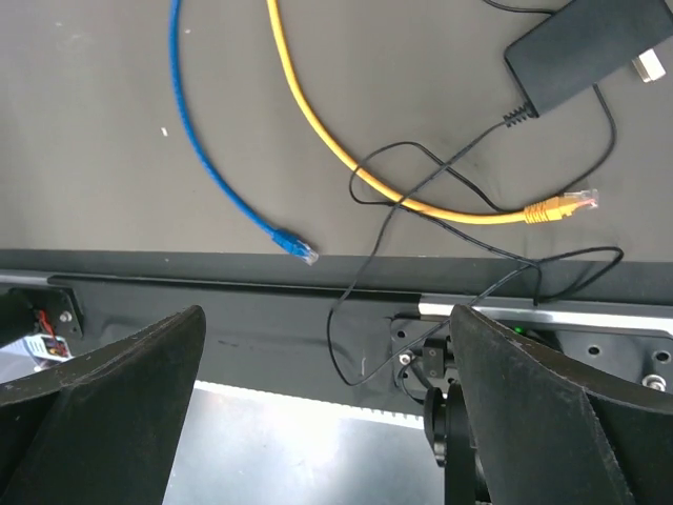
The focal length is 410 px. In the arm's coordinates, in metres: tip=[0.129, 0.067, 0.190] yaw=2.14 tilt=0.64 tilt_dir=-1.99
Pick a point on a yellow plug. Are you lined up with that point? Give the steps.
Yellow plug: pixel (559, 207)
Going straight down, the gripper lands at: (420, 206)
Gap right in the image: about 0.091 m
Gap up in the image: about 0.012 m
Image right, in the arm's axes = (cos(yaw), sin(yaw)) = (cos(2.14), sin(2.14)) = (-0.539, 0.842)
Image up, in the arm's axes = (-sin(yaw), cos(yaw)) = (-0.842, -0.539)
Move = gap right * image right + gap up * image up = 0.091 * (-0.539, 0.842) + 0.012 * (-0.842, -0.539) = (-0.059, 0.070) m
Target = tip + move = (0.129, 0.067) + (-0.059, 0.070) = (0.070, 0.137) m
Distance to move = sqrt((-0.059)^2 + 0.070^2) = 0.092 m
Lined up (within 0.02 m)? 0.092 >= 0.02, so no
